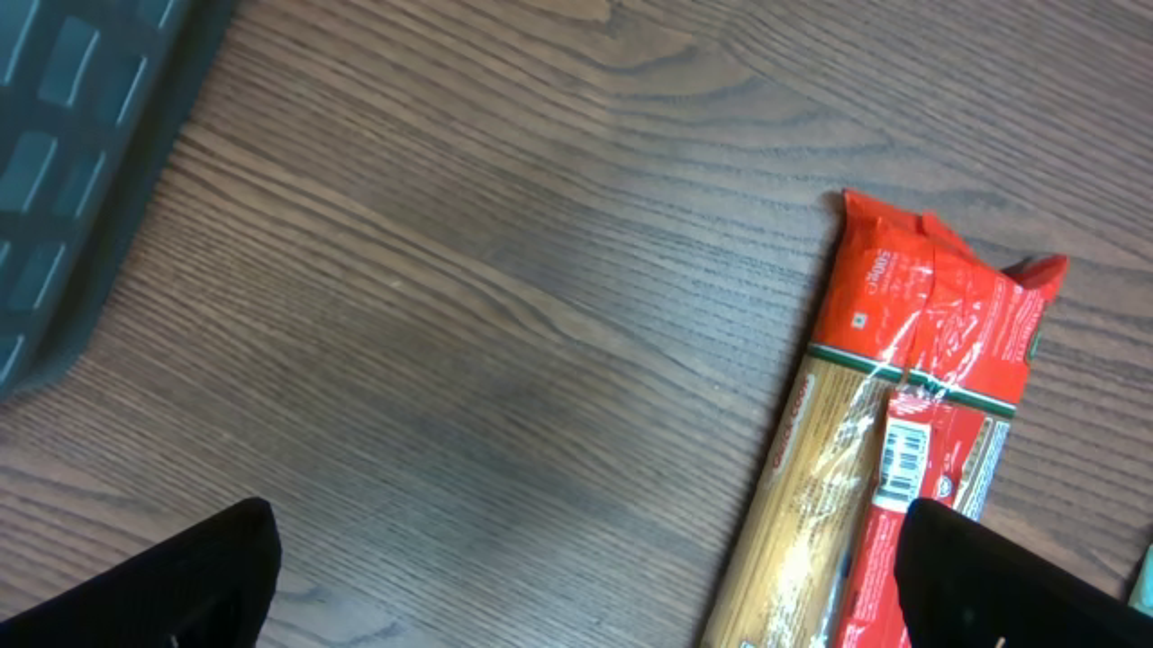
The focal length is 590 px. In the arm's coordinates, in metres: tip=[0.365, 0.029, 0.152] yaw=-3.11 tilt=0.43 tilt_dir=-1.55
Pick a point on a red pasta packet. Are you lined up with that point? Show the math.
Red pasta packet: pixel (970, 306)
Spot straight below the gripper: (576, 395)
Gap right in the image ≈ 0.144 m
Gap up in the image ≈ 0.038 m
Image right, in the arm's axes = (cos(yaw), sin(yaw)) = (cos(-3.11), sin(-3.11)) = (-1.000, -0.032)
Image up, in the arm's axes = (-sin(yaw), cos(yaw)) = (0.032, -1.000)
Move = gap right × image right + gap up × image up = 0.144 × (-1.000, -0.032) + 0.038 × (0.032, -1.000) = (-0.143, -0.043) m
New position = tip + move = (0.365, 0.029) + (-0.143, -0.043) = (0.222, -0.014) m
Distance to move = √((-0.143)² + (-0.043)²) = 0.149 m
Lined up (within 0.02 m)? 0.149 ≥ 0.02, so no
